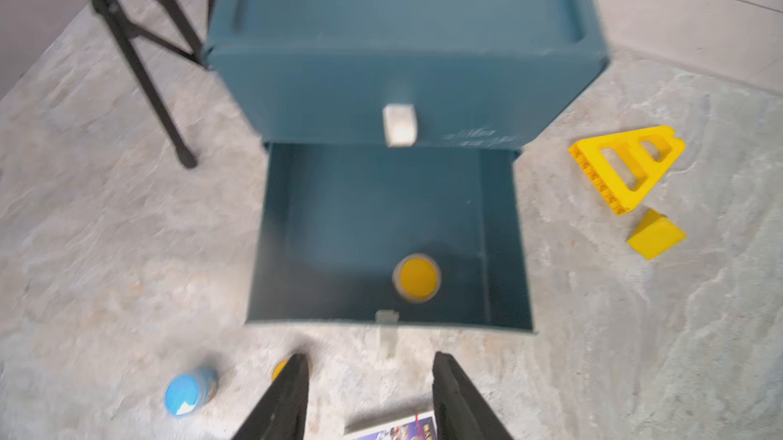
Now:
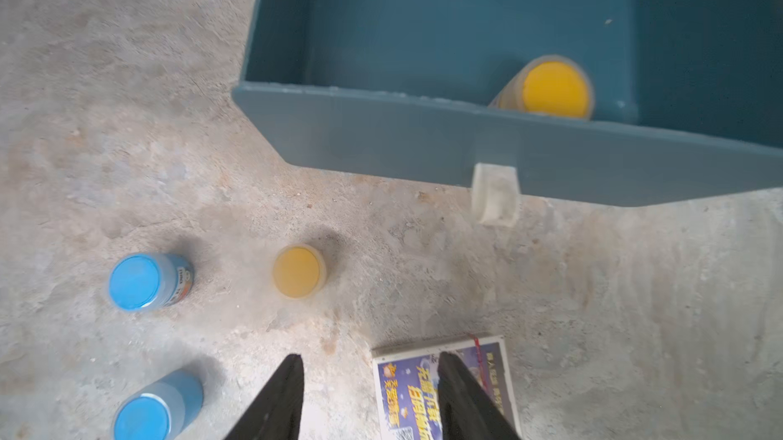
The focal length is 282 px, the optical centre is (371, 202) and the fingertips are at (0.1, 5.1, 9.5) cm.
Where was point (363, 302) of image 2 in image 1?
[338, 390]
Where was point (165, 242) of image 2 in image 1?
[198, 358]
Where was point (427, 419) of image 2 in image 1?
out of view
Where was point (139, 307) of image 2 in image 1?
[183, 413]
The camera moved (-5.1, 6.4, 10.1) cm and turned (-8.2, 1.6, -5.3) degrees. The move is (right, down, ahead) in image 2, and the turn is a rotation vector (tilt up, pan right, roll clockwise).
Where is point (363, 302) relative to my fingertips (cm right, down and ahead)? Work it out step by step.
Match in image 1: (338, 390)
Lens distortion: small
With the camera's turn undone = (338, 390) rotated by (8.2, -1.6, 5.3) degrees = (319, 333)
Parallax in x = 319 - 363 = -44 px
Pixels from centre = 319 - 371 = -52 px
Depth = (focal length · move right - pixels from centre · move ahead) / parallax = (282 · (-5.1) - (-52) · 10.1) / (-44) = (-1438.2 - (-525.2)) / (-44) = -913 / (-44) = 20.8 cm
Right of the camera ≈ -0.6 cm
Down from the camera ≈ 6.8 cm
Offset = (right, down, depth) - fingertips = (-0.6, 6.8, 20.8) - (0.1, 5.1, 9.5) = (-0.7, 1.7, 11.3) cm
Is that point where the fingertips would close? no
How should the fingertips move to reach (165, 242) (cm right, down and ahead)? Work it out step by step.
Match in image 1: (198, 358)
Lens distortion: small, but non-square pixels can throw off triangulation
Depth ≈ 20.4 cm
Right of the camera ≈ -14.9 cm
Down from the camera ≈ 2.6 cm
Offset = (right, down, depth) - fingertips = (-14.9, 2.6, 20.4) - (0.1, 5.1, 9.5) = (-15.0, -2.5, 10.9) cm
Is that point where the fingertips would close? no
